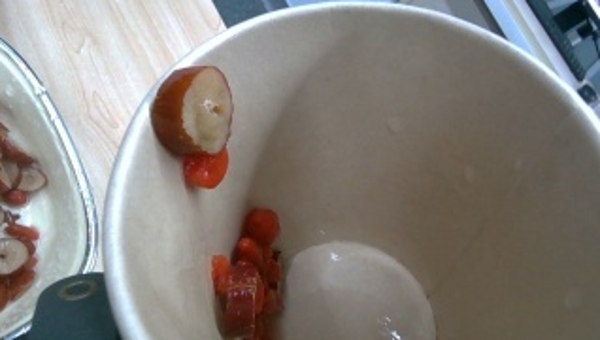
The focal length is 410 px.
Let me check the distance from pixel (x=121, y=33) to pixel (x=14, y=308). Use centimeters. 30.2cm.
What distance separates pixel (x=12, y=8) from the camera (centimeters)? 33.1cm.
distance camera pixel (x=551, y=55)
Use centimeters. 120.0cm.
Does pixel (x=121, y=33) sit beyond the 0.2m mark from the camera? Yes.
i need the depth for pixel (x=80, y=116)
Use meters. 0.326m.
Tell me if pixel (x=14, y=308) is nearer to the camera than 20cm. Yes.
